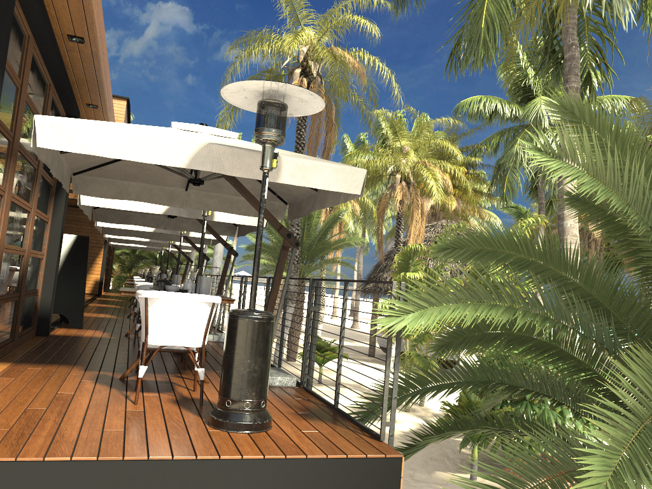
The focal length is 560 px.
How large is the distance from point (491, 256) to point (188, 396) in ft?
8.81

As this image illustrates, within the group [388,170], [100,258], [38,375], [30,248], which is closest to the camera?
[38,375]

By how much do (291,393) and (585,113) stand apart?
3228mm

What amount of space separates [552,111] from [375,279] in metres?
19.1

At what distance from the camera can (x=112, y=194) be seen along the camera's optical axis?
6.10 metres

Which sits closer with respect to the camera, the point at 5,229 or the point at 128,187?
the point at 5,229

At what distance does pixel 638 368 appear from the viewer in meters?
2.48

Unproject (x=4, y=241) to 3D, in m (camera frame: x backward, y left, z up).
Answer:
(-4.74, 2.70, -0.07)

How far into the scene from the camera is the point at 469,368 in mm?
4135

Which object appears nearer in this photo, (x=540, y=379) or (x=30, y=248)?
(x=540, y=379)

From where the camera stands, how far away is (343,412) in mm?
4121

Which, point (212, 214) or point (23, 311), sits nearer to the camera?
point (23, 311)

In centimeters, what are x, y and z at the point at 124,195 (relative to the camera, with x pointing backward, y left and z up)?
(-613, 219, 41)

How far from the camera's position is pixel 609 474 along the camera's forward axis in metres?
2.04

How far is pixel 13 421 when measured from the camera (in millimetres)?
3193

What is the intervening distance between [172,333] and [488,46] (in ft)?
30.1

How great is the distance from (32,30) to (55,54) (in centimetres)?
55

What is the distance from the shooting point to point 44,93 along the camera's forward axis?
5.84m

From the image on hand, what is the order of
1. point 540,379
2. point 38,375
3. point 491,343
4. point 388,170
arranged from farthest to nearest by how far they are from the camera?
point 388,170 > point 491,343 > point 38,375 > point 540,379

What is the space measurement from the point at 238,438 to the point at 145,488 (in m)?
0.62

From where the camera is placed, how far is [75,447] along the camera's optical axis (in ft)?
9.45

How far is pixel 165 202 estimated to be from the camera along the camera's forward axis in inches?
247

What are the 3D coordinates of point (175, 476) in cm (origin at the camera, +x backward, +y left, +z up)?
(-284, 76, -122)
